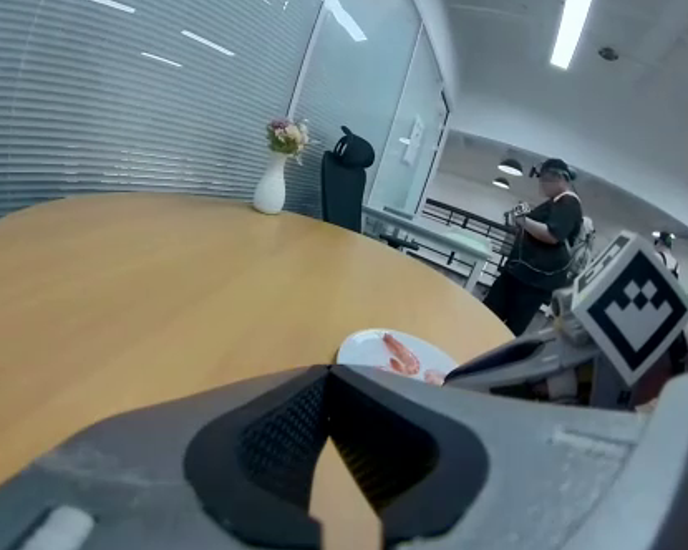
How far away from the viewer does the spot at [451, 123] sit in metres?
Answer:
3.16 m
The spot at [503, 72] or the spot at [390, 242], farther from camera?
Answer:
the spot at [503, 72]
What distance separates the spot at [421, 224] from the camera in metres?
Answer:
1.74 m
Tell me the distance from the viewpoint to the spot at [471, 125]. I need it in metres.
Answer:
3.05 m
farther from camera: the spot at [320, 73] or the spot at [483, 166]?
Answer:
the spot at [483, 166]
